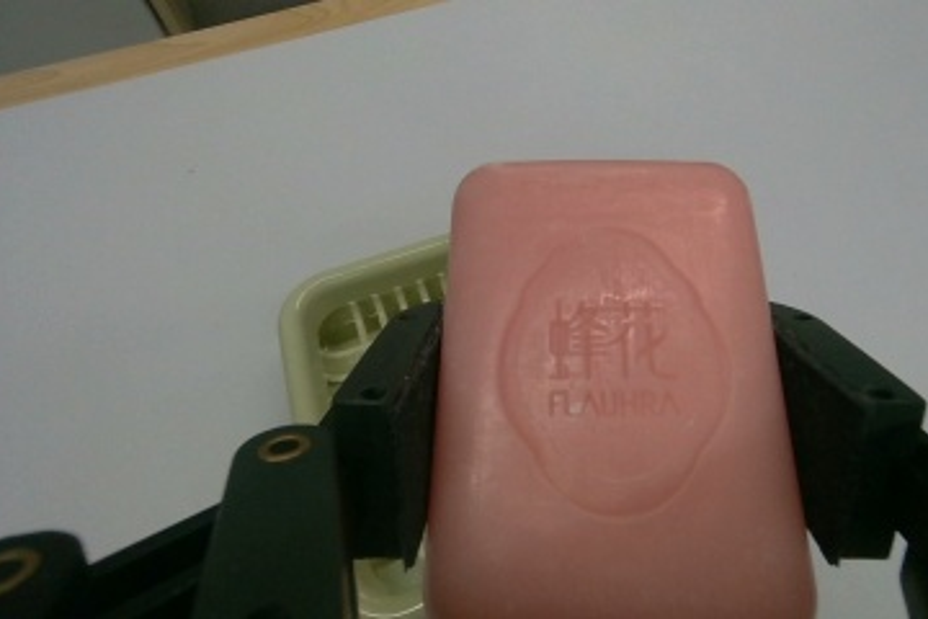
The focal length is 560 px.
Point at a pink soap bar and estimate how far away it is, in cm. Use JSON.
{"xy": [617, 506], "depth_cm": 6.5}
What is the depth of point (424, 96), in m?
0.30
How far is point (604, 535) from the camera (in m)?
0.06
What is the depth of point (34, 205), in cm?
26.0
